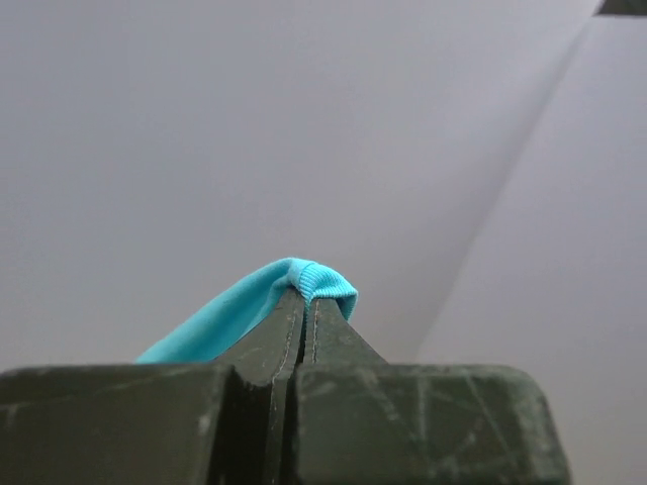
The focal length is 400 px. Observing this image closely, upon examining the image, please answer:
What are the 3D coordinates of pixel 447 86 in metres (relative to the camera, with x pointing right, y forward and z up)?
(0.199, 0.647, 0.266)

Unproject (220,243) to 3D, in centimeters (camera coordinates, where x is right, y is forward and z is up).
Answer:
(-15.0, 56.4, 0.7)

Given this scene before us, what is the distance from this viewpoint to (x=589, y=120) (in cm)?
70.8

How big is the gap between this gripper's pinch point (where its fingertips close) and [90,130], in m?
0.400

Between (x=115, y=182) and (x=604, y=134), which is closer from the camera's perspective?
(x=115, y=182)

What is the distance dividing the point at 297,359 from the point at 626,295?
2.522 ft

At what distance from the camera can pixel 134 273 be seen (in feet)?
1.691

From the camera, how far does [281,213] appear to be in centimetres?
59.4

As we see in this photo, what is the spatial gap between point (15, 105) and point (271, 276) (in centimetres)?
40.9

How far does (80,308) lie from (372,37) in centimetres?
53.3

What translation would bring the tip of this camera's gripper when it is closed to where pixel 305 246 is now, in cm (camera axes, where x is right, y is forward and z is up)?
(-2.8, 49.8, 2.0)

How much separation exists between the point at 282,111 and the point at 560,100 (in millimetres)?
563

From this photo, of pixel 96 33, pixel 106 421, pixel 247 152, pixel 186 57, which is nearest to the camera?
pixel 106 421

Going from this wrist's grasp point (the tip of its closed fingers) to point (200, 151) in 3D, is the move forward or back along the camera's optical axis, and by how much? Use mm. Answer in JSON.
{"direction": "forward", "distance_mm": 344}

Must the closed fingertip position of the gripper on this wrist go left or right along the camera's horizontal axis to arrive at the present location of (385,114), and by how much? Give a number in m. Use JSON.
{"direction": "right", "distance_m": 0.097}

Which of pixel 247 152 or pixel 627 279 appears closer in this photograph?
pixel 247 152

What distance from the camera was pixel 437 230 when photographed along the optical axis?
2.625 ft

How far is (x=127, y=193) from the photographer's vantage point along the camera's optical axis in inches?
18.56

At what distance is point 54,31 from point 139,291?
0.307 metres

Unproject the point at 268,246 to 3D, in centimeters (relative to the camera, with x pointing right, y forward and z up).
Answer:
(-8.9, 60.9, 0.3)

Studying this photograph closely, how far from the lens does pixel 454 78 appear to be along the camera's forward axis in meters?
0.646

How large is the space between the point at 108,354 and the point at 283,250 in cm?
28.9

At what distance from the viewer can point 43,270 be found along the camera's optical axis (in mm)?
456

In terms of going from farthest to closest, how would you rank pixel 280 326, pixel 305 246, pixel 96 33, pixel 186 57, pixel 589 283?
1. pixel 589 283
2. pixel 305 246
3. pixel 186 57
4. pixel 96 33
5. pixel 280 326

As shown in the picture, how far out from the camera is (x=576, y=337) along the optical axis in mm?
713

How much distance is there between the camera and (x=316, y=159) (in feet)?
1.915

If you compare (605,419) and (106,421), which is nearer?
(106,421)
